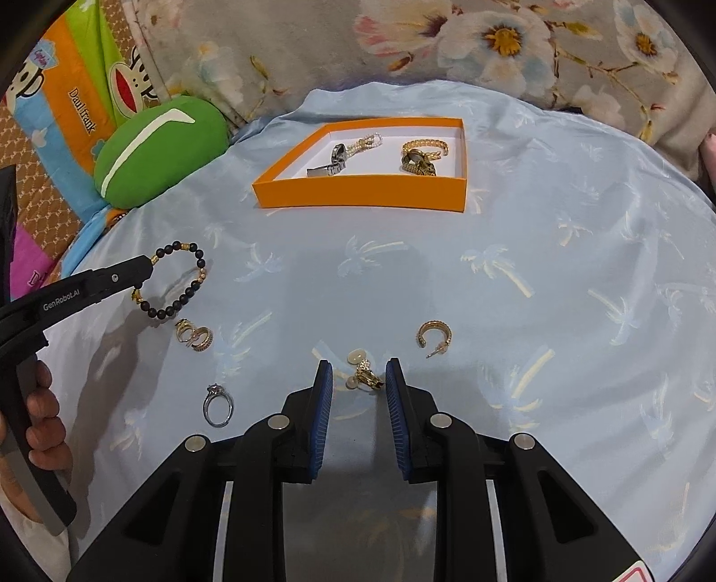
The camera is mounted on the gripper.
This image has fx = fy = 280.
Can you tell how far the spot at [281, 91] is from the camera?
About 0.445 m.
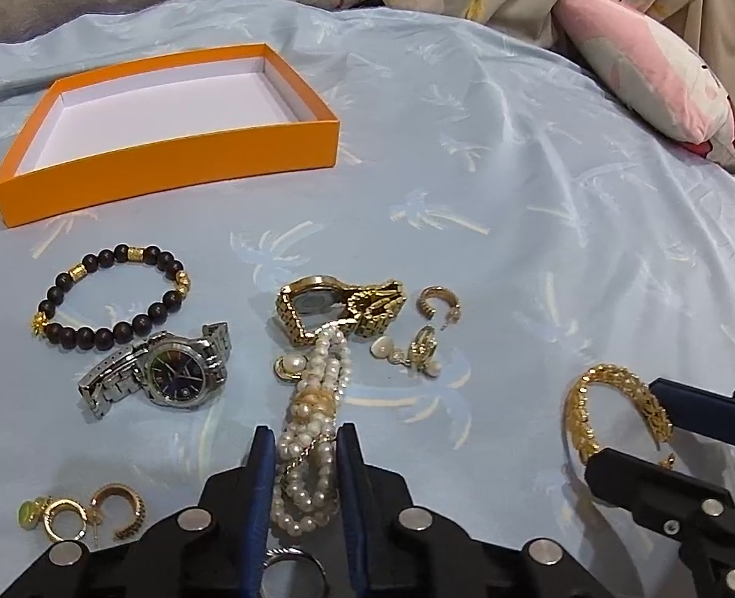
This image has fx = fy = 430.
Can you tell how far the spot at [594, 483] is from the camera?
About 0.122 m.
